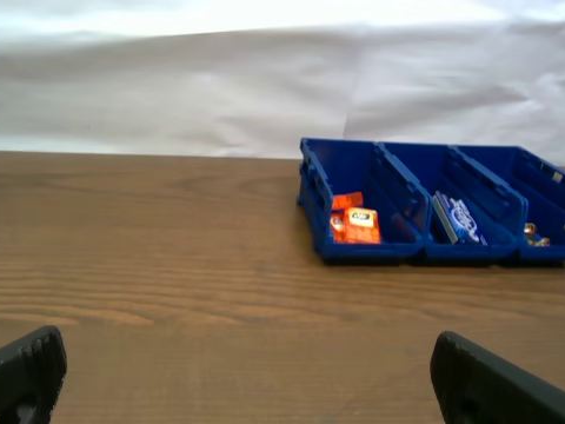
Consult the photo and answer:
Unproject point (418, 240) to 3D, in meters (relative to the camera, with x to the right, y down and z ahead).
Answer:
(0.132, 0.028, 0.391)

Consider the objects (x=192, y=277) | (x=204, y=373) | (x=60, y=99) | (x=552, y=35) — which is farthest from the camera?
(x=552, y=35)

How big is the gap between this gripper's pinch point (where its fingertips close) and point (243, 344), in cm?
22.3

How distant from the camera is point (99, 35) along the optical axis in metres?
0.496

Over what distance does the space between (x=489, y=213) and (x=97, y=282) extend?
1.363ft

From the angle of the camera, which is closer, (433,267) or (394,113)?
(433,267)

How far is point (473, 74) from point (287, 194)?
33.8cm

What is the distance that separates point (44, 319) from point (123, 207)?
185mm

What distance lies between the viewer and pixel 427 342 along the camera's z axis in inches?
13.17

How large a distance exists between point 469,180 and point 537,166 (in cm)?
9.5

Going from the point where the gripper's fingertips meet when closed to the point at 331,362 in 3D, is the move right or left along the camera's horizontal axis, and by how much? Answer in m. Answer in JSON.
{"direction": "right", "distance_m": 0.048}

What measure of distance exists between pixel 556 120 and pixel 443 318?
1.611ft

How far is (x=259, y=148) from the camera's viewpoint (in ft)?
2.018

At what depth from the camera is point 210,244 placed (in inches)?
16.34

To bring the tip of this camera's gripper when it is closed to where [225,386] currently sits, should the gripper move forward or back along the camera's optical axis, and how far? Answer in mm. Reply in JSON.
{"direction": "forward", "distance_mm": 175}

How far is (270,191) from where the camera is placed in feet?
1.759

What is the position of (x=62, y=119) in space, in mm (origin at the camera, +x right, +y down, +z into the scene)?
(-333, -141, 545)

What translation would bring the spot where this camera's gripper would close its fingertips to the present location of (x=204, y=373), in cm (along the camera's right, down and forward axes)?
(-4.8, 8.4, 18.1)

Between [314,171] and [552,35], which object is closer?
[314,171]

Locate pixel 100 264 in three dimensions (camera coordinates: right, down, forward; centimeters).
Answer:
(-18.1, 5.2, 36.3)

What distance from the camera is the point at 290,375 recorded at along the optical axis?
28.7 cm

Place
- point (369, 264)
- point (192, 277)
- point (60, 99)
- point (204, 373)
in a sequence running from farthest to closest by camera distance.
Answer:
1. point (60, 99)
2. point (369, 264)
3. point (192, 277)
4. point (204, 373)

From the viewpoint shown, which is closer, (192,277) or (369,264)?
(192,277)

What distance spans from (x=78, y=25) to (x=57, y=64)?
0.064 m

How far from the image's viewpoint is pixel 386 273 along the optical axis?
40.8 cm

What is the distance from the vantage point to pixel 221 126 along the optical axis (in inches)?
23.09

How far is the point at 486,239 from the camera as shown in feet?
1.445
